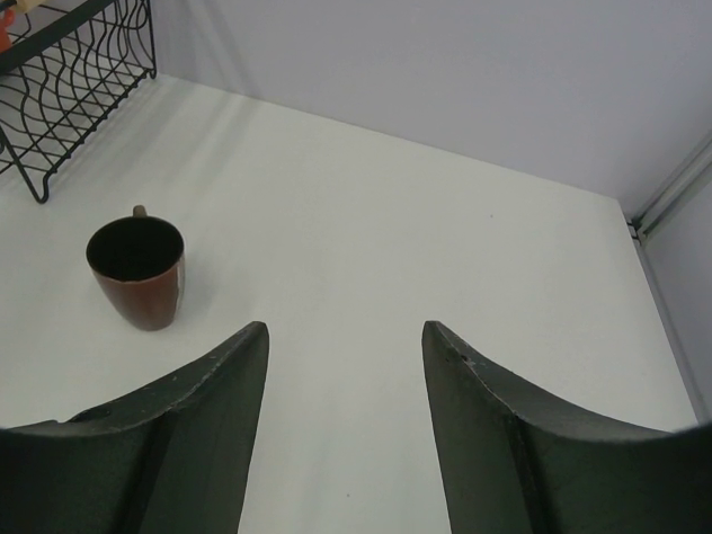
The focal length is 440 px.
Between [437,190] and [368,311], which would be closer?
[368,311]

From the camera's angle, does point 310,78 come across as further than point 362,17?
Yes

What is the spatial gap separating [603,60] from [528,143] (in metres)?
0.13

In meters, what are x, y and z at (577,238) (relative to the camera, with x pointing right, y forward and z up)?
(0.292, 0.579, 0.038)

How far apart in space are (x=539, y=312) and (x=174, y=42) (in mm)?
587

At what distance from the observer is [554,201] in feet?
2.04

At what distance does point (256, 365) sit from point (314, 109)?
57.3 cm

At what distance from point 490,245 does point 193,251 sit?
339 millimetres

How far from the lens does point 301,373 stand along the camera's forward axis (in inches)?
14.89

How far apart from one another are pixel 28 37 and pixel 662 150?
72.5cm

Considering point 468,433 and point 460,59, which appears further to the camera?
point 460,59

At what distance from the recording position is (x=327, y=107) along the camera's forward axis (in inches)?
24.97

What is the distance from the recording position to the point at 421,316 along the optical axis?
444 millimetres

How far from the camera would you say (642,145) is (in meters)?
0.59

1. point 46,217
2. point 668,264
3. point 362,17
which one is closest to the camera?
point 46,217

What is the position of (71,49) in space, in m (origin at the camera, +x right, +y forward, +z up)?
(-0.394, 0.607, 0.302)

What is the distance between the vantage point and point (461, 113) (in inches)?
23.82

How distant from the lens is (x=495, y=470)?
0.08m

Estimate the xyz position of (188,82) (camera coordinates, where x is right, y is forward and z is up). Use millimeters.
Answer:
(-243, 638, 267)

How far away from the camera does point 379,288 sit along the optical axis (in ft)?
1.50

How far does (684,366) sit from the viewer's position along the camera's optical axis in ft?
1.56

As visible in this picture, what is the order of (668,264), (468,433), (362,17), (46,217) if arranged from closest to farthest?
1. (468,433)
2. (46,217)
3. (362,17)
4. (668,264)

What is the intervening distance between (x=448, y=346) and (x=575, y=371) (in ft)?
1.26
